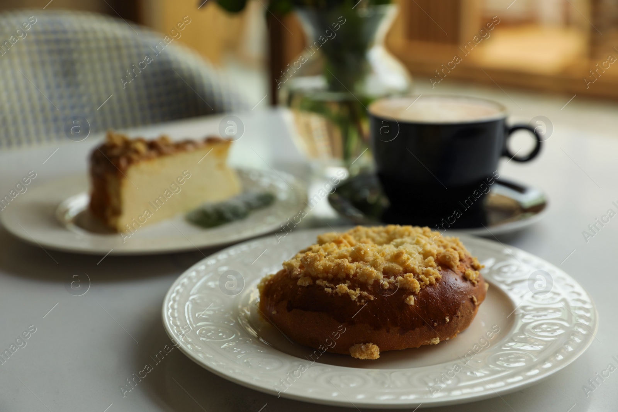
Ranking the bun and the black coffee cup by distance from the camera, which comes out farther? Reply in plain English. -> For the bun versus the black coffee cup, the deeper object is the black coffee cup.
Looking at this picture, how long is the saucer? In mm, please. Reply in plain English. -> In real life, the saucer is about 149mm long.
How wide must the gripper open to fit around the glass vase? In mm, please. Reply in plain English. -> Edge to edge, the glass vase spans 97mm.
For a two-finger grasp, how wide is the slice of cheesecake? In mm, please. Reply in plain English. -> The real-world width of the slice of cheesecake is close to 57mm.
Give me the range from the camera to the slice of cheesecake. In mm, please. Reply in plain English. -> The z-distance from the camera to the slice of cheesecake is 654mm.
